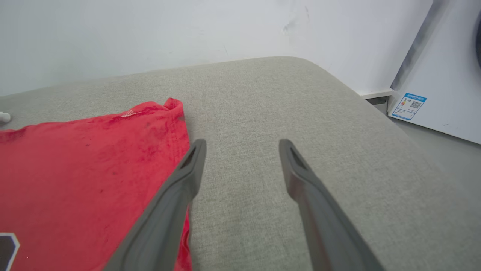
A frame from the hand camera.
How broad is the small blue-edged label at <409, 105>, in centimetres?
7.6 cm.
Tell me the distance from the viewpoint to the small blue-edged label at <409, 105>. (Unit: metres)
0.697 m.
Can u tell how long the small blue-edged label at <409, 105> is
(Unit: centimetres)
10.8 cm.
